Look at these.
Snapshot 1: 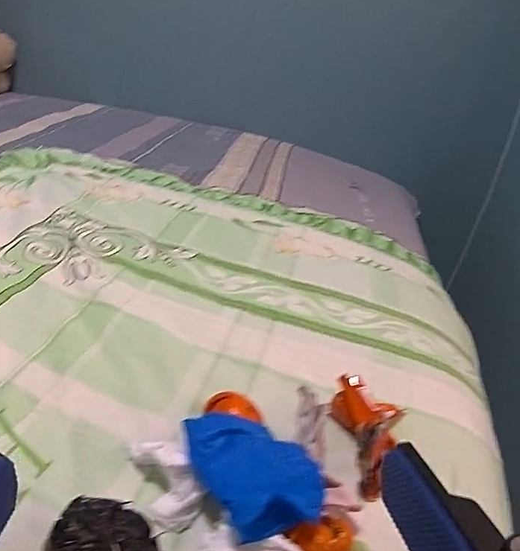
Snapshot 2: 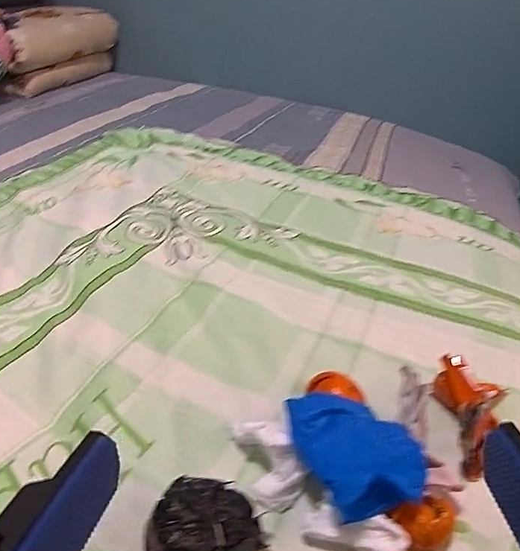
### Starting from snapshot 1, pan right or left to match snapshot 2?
left

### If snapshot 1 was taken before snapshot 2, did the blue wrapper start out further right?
no

